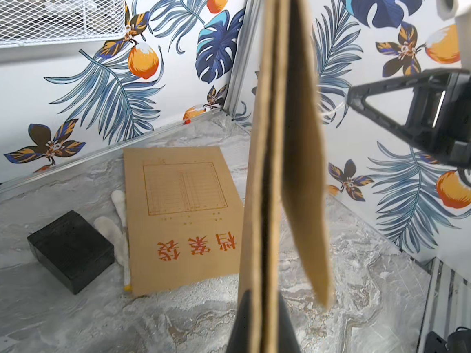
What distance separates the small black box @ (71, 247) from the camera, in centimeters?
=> 41.8 centimeters
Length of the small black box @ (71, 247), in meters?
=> 0.109 meters
